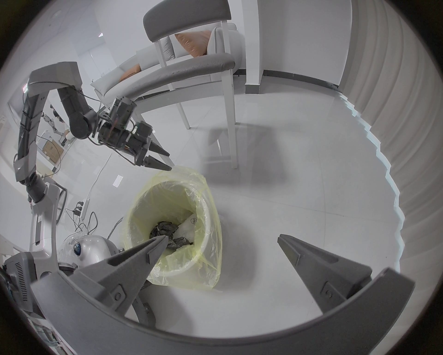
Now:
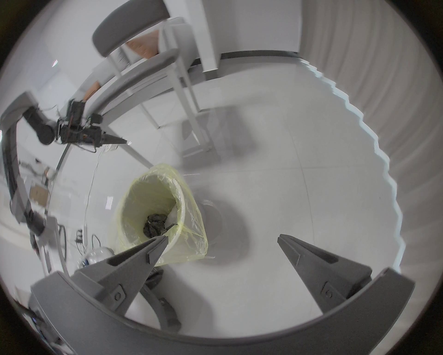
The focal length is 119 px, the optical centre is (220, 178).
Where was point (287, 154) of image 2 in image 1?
[315, 193]
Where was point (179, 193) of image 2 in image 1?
[206, 217]
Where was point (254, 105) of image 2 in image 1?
[290, 132]
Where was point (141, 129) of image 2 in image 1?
[171, 124]
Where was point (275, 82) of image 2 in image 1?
[314, 113]
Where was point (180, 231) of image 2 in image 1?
[197, 260]
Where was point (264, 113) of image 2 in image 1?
[299, 143]
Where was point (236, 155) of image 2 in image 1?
[263, 181]
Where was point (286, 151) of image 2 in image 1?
[314, 190]
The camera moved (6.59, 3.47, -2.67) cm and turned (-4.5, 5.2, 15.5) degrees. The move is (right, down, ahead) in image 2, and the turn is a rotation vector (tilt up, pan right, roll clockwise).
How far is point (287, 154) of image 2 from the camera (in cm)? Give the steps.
Match in image 1: (315, 193)
Lens distortion: too large to triangulate
Depth by eye ≈ 51.5 cm
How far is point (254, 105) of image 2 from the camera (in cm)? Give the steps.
Match in image 1: (290, 132)
Lens distortion: too large to triangulate
Depth by eye ≈ 69.3 cm
